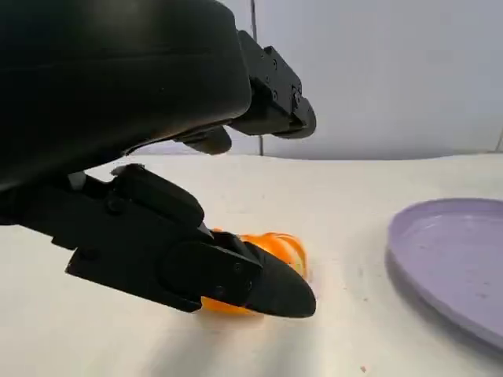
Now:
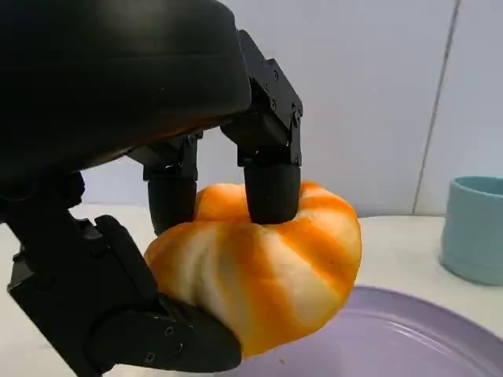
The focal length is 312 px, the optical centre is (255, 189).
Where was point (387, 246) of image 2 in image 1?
[478, 181]
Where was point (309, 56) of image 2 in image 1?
[402, 10]
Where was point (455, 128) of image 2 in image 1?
out of view
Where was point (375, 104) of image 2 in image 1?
[464, 52]
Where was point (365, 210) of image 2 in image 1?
[448, 154]
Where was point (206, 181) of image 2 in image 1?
hidden
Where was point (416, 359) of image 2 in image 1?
out of view
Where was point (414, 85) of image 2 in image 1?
out of view
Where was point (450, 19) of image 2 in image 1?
out of view
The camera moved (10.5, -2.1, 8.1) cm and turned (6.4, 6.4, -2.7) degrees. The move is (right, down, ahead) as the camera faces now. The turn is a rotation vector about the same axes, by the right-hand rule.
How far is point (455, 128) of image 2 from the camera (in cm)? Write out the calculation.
Same point in image 1: out of view, so can't triangulate
Estimated depth ≈ 46.2 cm
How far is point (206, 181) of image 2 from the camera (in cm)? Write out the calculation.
Same point in image 1: hidden, so can't triangulate
Estimated depth ≈ 52.8 cm
